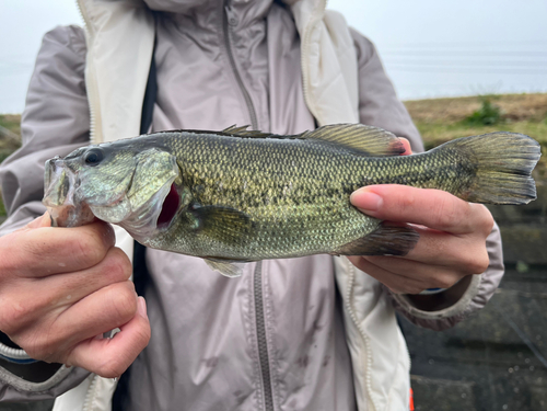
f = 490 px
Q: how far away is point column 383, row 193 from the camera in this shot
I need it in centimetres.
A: roughly 27.8 cm
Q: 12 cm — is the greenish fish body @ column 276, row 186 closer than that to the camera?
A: no
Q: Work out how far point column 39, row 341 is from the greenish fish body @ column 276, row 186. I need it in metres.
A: roughly 0.157 m
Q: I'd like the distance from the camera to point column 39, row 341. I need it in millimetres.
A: roughly 269 mm
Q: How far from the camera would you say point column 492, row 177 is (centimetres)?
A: roughly 29.1 cm
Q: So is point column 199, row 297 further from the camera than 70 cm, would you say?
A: no
